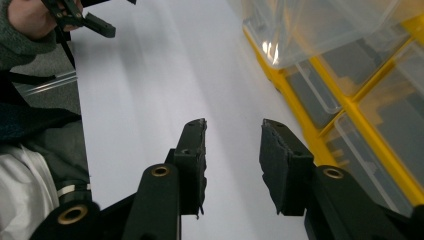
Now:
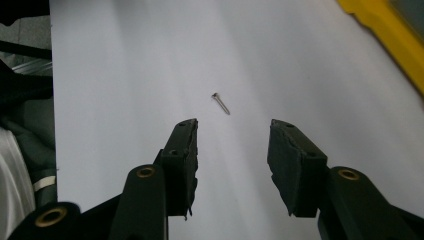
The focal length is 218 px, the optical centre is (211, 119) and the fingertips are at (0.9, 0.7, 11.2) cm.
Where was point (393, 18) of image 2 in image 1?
[287, 87]
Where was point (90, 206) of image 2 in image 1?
[108, 204]
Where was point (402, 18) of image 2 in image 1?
[291, 88]
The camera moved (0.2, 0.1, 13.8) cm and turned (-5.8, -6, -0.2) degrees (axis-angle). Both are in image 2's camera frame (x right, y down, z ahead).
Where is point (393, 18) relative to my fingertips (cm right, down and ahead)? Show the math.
Same point in image 1: (287, 87)
Lens distortion: small
Without the rotation = (287, 87) rotated by (5.8, 6, 0.2) degrees = (316, 62)
Parallax in x = 316 - 393 = -77 px
Pixels from centre = 316 - 211 = 105 px
Depth = (focal length * move right - pixels from centre * move ahead) / parallax = (218 * 0.2 - 105 * 13.8) / (-77) = (43.6 - 1449) / (-77) = -1405.4 / (-77) = 18.3 cm
Right of the camera ~ 15.4 cm
Down from the camera ~ -8.6 cm
From the fingertips = (right, down, depth) - fingertips = (15.4, -8.6, 18.3) - (0.9, 0.7, 11.2) = (14.5, -9.3, 7.1) cm
Between the fingers? no
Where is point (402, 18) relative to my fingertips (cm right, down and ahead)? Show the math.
Same point in image 1: (291, 88)
Lens distortion: small
Without the rotation = (291, 88) rotated by (5.8, 6, 0.2) degrees = (320, 63)
Parallax in x = 320 - 402 = -82 px
Pixels from centre = 320 - 211 = 109 px
Depth = (focal length * move right - pixels from centre * move ahead) / parallax = (218 * 0.2 - 109 * 13.8) / (-82) = (43.6 - 1504.2) / (-82) = -1460.6 / (-82) = 17.8 cm
Right of the camera = (x - centre x) * depth / focal length = (402 - 211) * 17.8 / 218 = 15.6 cm
Down from the camera = (y - centre y) * depth / focal length = (18 - 119) * 17.8 / 218 = -8.2 cm
From the fingertips = (right, down, depth) - fingertips = (15.6, -8.2, 17.8) - (0.9, 0.7, 11.2) = (14.7, -8.9, 6.6) cm
Between the fingers? no
